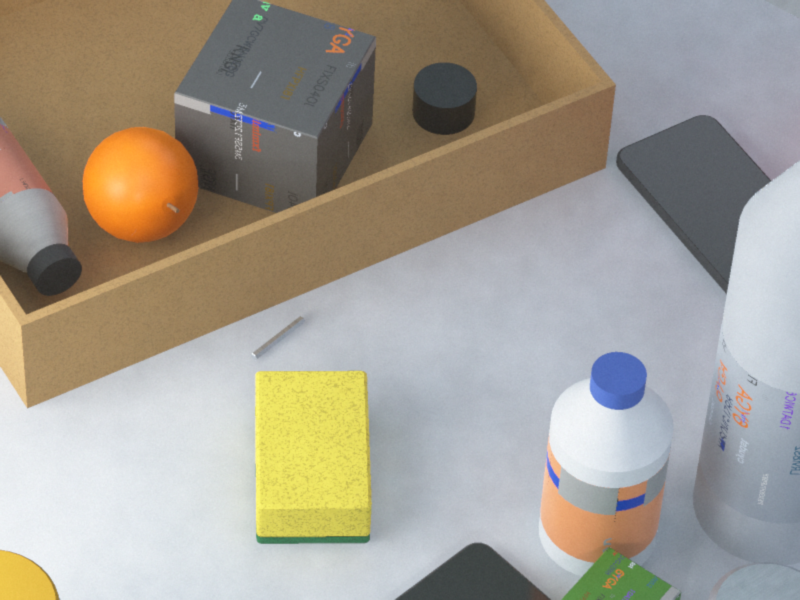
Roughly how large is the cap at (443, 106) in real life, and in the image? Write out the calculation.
True size ≈ 4.6 cm
Edges: (442, 134), (446, 62)
Apparent size = sqrt((446 - 442)^2 + (134 - 62)^2) = 72 px
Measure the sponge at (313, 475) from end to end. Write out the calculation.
True size ≈ 10.3 cm
Edges: (313, 371), (313, 543)
Apparent size = 543 - 371 = 172 px
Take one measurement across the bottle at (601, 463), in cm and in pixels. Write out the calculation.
True size ≈ 6.6 cm
Edges: (547, 456), (666, 473)
Apparent size = sqrt((666 - 547)^2 + (473 - 456)^2) = 120 px
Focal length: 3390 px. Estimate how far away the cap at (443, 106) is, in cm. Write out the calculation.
Distance = focal length * true size / apparent size = 3390 * 4.6 / 72 = 216.6 cm
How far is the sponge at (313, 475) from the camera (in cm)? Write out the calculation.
Distance = focal length * true size / apparent size = 3390 * 10.3 / 172 = 203.0 cm
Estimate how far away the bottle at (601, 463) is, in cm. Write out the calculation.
Distance = focal length * true size / apparent size = 3390 * 6.6 / 120 = 186.4 cm
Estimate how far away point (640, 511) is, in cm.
186.7
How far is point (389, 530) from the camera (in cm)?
192.4
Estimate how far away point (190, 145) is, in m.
2.056
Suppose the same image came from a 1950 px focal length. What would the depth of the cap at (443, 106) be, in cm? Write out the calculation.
Distance = focal length * true size / apparent size = 1950 * 4.6 / 72 = 124.6 cm
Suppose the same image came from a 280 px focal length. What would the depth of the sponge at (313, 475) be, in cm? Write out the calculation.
Distance = focal length * true size / apparent size = 280 * 10.3 / 172 = 16.8 cm
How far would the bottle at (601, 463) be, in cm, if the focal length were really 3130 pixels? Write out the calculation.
Distance = focal length * true size / apparent size = 3130 * 6.6 / 120 = 172.2 cm
